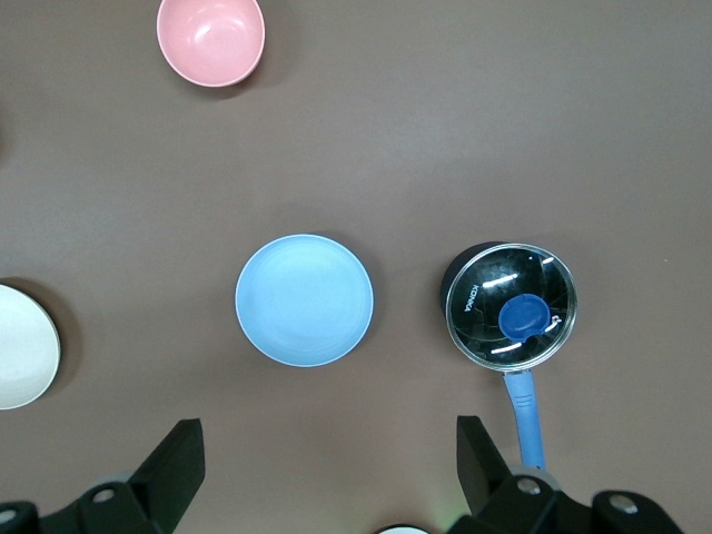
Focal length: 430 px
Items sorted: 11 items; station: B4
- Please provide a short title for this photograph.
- Kitchenware on a Plain Surface
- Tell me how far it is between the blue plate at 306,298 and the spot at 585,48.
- 52.2 centimeters.
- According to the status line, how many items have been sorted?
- The status line states that 11 items have been sorted.
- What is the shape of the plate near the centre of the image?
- The plate is round.
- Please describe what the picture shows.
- The picture shows a pink bowl, a blue plate, a white dish and a lidded pan with a blue handle on a plain grey-brown surface, with dark gripper parts visible along the bottom edge.
